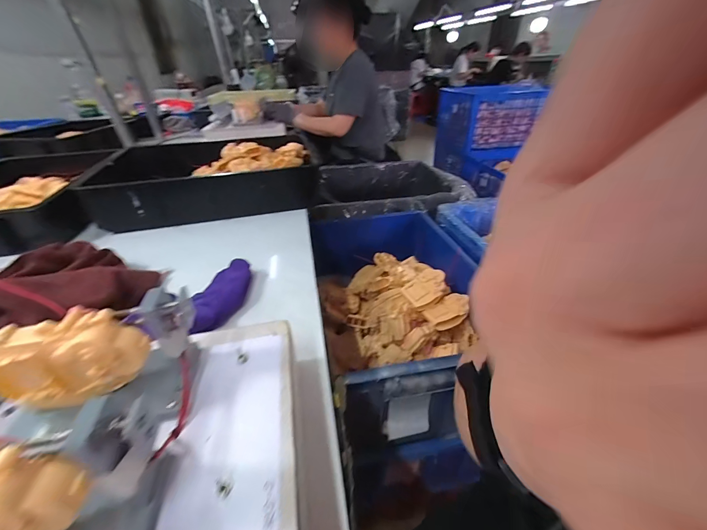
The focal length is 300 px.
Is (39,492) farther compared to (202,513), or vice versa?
(202,513)

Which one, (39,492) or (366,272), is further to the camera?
(366,272)

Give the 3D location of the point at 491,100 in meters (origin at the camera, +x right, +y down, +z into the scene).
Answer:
(1.101, -1.313, 2.414)

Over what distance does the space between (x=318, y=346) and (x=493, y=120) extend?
2719 millimetres

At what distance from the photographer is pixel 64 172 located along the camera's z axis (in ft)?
2.824

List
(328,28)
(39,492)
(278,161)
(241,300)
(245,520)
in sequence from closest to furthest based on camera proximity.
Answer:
(39,492) → (245,520) → (241,300) → (278,161) → (328,28)

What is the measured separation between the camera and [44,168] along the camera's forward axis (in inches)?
32.67

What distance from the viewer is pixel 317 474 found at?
26.4 cm

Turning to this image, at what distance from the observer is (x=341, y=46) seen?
140.4 cm

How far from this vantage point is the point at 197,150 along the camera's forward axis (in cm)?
84.0

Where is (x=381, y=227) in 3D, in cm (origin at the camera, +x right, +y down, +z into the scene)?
(7.8, -10.7, 85.2)

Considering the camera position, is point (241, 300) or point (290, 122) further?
point (290, 122)

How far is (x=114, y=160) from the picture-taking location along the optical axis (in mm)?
726

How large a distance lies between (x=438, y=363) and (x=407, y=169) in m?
1.041

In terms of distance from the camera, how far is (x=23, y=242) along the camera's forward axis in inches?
22.62

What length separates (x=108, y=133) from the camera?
116.4 cm

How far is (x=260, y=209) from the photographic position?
69.7 cm

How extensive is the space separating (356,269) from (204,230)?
424 mm

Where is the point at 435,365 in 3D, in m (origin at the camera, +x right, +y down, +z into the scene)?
(0.115, 0.143, 0.428)

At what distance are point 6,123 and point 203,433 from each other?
2155 millimetres

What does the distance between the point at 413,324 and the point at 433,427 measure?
19.2cm

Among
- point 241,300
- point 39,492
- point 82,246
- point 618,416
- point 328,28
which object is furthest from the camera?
point 328,28

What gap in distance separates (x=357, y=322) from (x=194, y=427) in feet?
1.573
